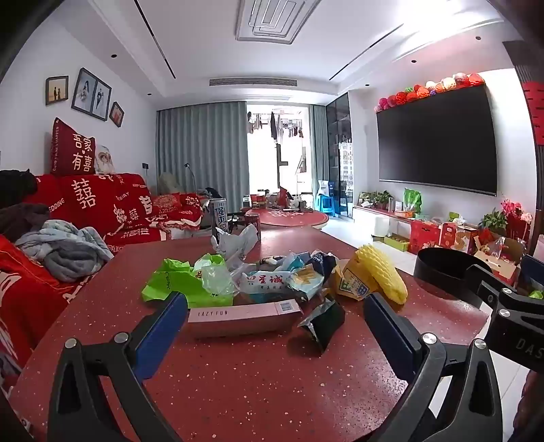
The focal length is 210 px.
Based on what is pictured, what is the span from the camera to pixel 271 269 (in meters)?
0.419

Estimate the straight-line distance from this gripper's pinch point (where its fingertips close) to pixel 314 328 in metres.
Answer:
0.145

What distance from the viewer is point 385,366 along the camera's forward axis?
0.597ft

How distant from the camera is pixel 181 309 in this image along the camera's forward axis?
0.098 m

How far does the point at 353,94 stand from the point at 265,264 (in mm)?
3640

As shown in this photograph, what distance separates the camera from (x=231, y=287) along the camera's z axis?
315 millimetres

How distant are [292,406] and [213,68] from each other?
3.512 meters

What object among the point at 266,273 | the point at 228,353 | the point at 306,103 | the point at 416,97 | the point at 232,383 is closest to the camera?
the point at 232,383

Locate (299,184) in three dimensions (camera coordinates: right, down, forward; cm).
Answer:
(55.1, -106.7, 447.1)

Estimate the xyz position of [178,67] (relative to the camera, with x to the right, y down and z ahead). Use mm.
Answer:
(-1350, -2354, 2055)

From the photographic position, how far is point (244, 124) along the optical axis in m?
3.508

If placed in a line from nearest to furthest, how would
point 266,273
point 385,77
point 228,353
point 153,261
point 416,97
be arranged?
point 228,353 < point 266,273 < point 153,261 < point 416,97 < point 385,77

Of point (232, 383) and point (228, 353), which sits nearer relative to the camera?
point (232, 383)

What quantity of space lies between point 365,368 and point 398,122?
293.7 cm

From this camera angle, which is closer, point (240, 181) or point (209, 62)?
point (209, 62)

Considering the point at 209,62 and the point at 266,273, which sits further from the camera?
the point at 209,62

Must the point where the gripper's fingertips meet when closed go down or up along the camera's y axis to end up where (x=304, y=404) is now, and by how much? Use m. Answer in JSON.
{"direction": "down", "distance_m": 0.129}

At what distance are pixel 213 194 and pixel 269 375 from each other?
353.9cm

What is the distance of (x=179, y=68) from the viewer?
2.085m

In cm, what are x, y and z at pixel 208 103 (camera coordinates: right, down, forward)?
(-121.5, -243.3, 323.8)

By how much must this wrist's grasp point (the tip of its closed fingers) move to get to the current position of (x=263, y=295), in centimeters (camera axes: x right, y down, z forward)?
(-1.6, 6.1, 19.1)

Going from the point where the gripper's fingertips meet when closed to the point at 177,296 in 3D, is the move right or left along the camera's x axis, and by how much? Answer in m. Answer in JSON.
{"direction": "left", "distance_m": 0.050}

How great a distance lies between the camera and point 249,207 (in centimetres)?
228.2

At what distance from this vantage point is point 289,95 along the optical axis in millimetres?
3189

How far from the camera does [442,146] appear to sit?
1540 millimetres

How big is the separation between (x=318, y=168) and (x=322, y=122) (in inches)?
38.07

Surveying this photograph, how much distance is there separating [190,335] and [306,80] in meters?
3.904
